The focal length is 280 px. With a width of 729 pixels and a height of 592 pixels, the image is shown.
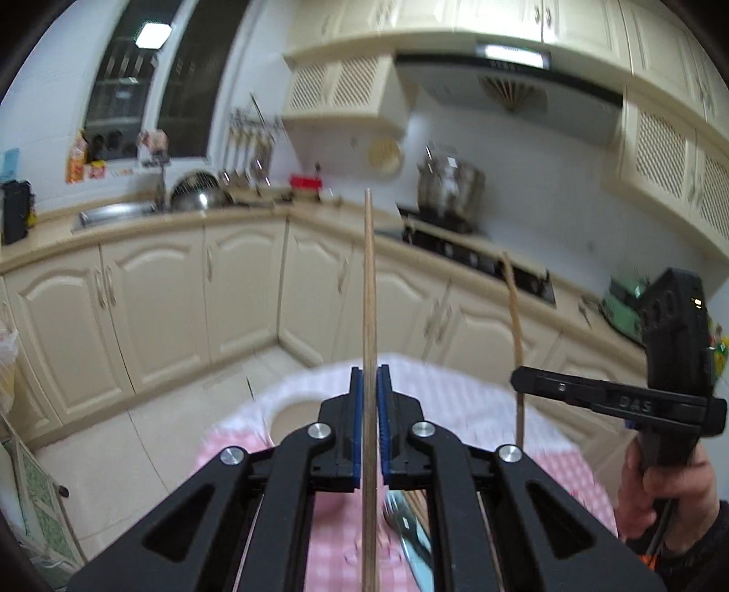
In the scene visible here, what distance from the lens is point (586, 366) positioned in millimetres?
676

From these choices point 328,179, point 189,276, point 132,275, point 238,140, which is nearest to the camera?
point 132,275

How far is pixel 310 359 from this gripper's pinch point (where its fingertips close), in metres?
1.350

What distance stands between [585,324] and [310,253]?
112.5 centimetres

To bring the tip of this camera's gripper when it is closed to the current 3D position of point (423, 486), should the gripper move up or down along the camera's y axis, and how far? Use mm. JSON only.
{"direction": "down", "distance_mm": 17}

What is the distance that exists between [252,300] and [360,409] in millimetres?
1313

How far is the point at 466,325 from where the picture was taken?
89.4 centimetres

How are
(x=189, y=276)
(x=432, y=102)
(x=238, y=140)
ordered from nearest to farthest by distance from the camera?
(x=189, y=276), (x=432, y=102), (x=238, y=140)

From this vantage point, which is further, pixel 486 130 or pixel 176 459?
pixel 486 130

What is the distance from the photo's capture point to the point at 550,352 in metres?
0.742

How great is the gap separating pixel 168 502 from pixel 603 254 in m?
1.521

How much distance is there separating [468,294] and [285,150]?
1542mm

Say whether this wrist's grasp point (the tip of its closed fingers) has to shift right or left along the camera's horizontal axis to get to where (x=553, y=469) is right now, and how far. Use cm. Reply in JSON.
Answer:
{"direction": "right", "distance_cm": 28.3}

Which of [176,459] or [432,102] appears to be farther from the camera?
[432,102]

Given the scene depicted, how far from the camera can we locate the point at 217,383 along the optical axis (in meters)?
1.194

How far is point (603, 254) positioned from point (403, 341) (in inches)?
41.74

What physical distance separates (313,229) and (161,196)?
2.647 feet

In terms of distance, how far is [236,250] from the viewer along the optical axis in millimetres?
1087

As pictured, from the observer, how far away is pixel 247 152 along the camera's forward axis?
4.658 feet

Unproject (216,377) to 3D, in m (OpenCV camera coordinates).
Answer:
(-0.755, 0.363, 1.227)

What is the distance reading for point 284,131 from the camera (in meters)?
1.540

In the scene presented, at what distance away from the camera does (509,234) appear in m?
1.247

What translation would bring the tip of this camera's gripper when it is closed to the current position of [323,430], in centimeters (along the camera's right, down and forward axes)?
(-1.3, 0.3, -5.3)

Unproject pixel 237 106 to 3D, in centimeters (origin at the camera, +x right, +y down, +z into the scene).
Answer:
(-75.9, -115.2, 119.9)

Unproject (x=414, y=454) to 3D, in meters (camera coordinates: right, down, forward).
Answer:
(0.013, 0.043, 0.072)

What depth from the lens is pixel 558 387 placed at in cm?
14.9

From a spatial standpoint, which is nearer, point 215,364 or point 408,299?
point 408,299
